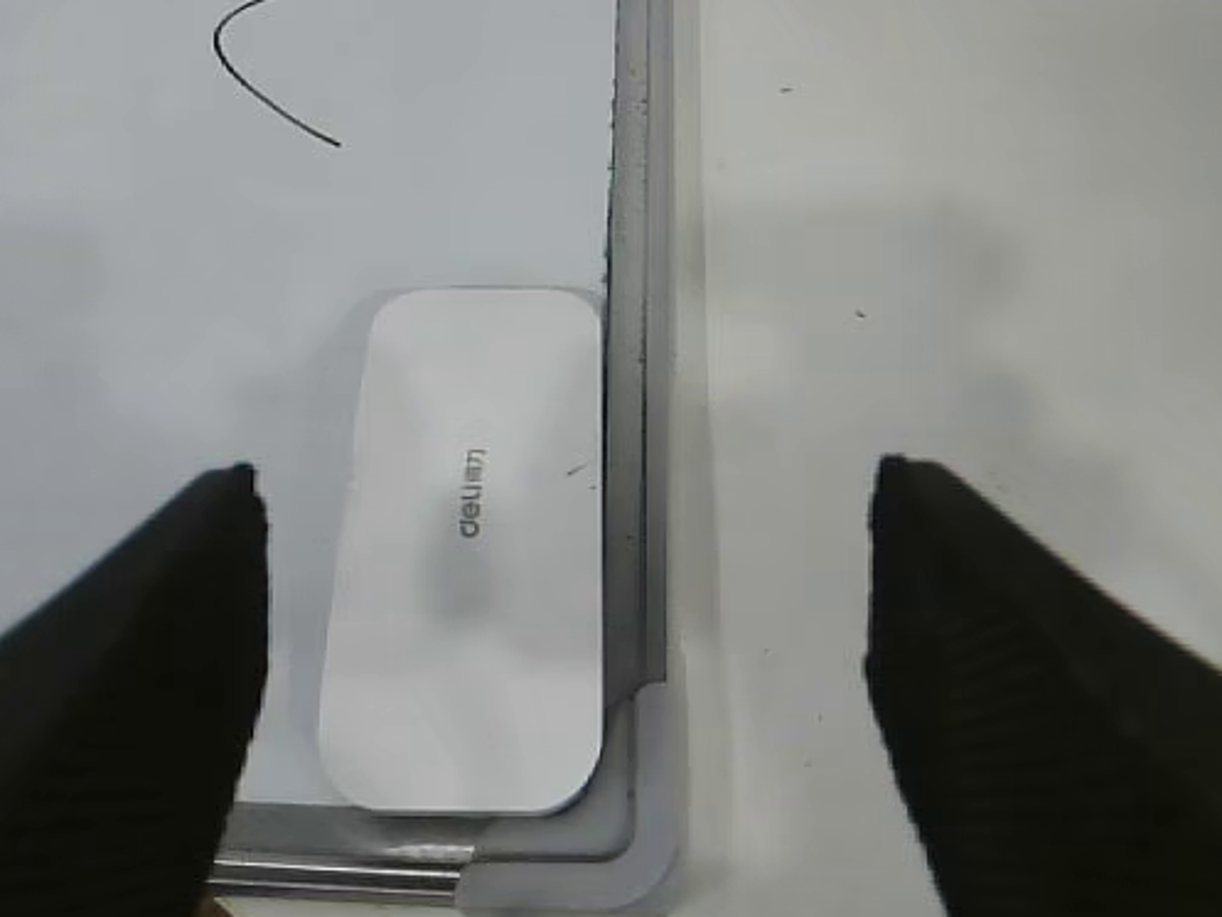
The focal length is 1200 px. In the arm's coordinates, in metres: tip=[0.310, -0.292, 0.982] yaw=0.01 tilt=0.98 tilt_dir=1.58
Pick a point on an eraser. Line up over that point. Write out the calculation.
Eraser: at (473, 542)
Where the gripper would land: (551, 793)
Error right in the picture ~ -0.017 m
Error up in the picture ~ 0.053 m
Picture right, in the arm's axes = (cos(yaw), sin(yaw)) = (cos(0.01), sin(0.01)) = (1.000, 0.010)
Picture up, in the arm's axes = (-sin(yaw), cos(yaw)) = (-0.010, 1.000)
Move = error right * picture right + error up * picture up = -0.017 * (1.000, 0.010) + 0.053 * (-0.010, 1.000) = (-0.018, 0.053) m
Target = tip + move = (0.310, -0.292) + (-0.018, 0.053) = (0.292, -0.239) m
Distance to move = sqrt((-0.018)**2 + 0.053**2) = 0.056 m
Lined up to begin with (within 0.02 m)? 0.056 >= 0.02, so no
